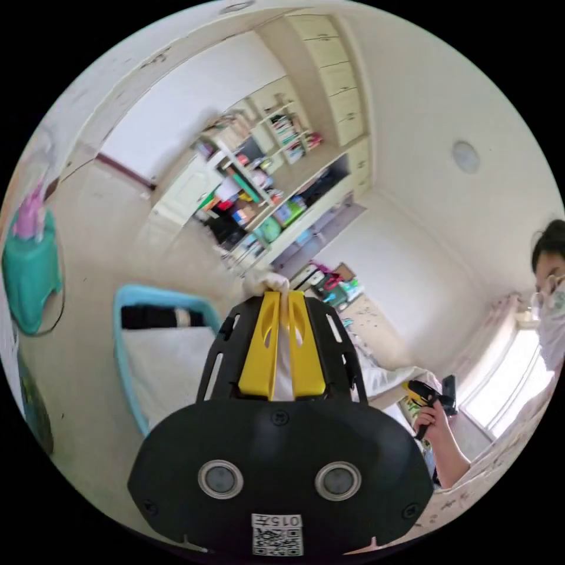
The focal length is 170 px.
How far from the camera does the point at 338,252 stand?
3.666 m

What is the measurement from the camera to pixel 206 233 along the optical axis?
2.666 meters

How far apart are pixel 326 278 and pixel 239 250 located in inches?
72.71

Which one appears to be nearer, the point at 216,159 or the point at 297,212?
the point at 216,159

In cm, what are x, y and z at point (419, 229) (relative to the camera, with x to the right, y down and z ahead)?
(319.7, -138.9, 298.7)

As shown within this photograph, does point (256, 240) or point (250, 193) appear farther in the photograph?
point (256, 240)

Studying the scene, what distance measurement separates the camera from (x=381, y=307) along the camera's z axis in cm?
314.9

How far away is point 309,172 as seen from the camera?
2698mm

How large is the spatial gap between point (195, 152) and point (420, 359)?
548.8 cm

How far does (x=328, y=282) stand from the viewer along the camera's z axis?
10.999 feet

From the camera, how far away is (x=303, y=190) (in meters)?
2.995

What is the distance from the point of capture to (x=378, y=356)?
2994 millimetres

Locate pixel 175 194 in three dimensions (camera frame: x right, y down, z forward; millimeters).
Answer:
(-1509, -1292, 1758)

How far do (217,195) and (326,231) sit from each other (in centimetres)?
265.3

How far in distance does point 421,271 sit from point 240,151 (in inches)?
165.53

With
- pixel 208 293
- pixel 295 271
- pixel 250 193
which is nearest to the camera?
pixel 208 293

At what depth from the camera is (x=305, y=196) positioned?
3130mm

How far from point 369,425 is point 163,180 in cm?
301.3

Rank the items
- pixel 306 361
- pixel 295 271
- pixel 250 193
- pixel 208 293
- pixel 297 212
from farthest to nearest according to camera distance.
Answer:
pixel 295 271
pixel 297 212
pixel 250 193
pixel 208 293
pixel 306 361

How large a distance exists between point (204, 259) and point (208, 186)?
111.6cm

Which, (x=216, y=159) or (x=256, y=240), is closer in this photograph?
(x=216, y=159)

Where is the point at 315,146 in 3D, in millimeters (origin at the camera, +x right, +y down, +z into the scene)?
(645, -3003, 2710)

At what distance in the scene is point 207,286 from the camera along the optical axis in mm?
1739
